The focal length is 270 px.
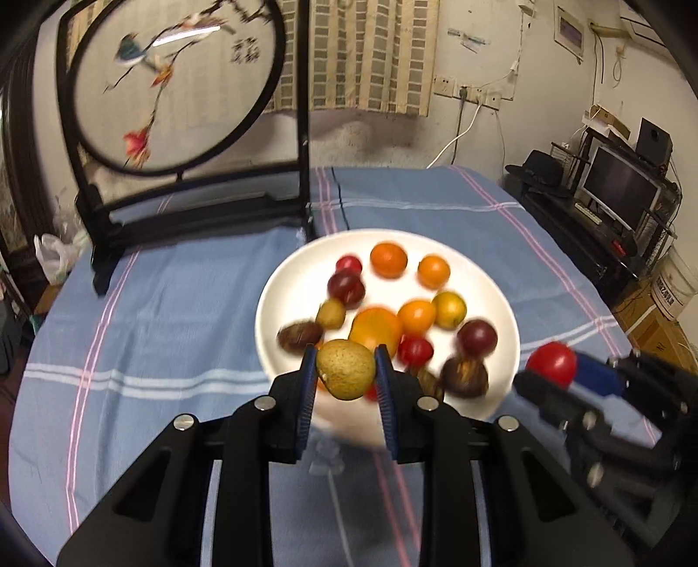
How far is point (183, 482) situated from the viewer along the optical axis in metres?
0.04

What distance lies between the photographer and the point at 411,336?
225 millimetres

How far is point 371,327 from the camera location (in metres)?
0.19

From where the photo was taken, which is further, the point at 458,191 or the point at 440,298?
the point at 458,191

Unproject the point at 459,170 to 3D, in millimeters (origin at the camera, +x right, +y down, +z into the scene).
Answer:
(291, -296, 591)

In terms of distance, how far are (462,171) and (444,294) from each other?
0.49m

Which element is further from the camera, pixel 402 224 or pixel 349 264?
pixel 402 224

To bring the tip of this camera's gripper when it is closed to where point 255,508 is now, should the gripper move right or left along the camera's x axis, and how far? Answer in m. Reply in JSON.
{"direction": "left", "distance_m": 0.019}

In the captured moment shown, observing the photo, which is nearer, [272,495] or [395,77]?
[272,495]

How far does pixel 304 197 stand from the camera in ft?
1.11

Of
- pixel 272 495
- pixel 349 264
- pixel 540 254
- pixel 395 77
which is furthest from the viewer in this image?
pixel 395 77

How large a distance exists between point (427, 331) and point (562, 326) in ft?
0.69

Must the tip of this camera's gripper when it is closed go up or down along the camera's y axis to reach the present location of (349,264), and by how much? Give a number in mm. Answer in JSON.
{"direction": "up", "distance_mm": 60}

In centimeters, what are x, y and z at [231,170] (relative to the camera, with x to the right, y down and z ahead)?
(-14.7, -15.2, 30.3)

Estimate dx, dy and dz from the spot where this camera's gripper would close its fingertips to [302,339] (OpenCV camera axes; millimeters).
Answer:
(-34, 7, 82)

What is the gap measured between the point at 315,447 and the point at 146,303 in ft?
0.87

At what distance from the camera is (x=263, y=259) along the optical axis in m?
0.34

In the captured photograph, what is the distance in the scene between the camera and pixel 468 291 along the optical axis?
293 mm

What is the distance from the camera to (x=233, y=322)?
0.26 m

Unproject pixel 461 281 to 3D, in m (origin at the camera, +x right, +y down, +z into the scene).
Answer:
(0.140, -0.006, 0.301)

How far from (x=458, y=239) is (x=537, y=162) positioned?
902 millimetres

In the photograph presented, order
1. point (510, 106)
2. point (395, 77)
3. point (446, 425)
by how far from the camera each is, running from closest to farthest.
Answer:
point (446, 425)
point (395, 77)
point (510, 106)

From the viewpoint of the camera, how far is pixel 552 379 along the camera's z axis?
94 millimetres

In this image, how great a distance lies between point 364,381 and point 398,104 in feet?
3.08

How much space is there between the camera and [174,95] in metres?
0.21

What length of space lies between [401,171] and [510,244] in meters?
0.30

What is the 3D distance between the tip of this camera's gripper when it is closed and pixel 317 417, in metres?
0.07
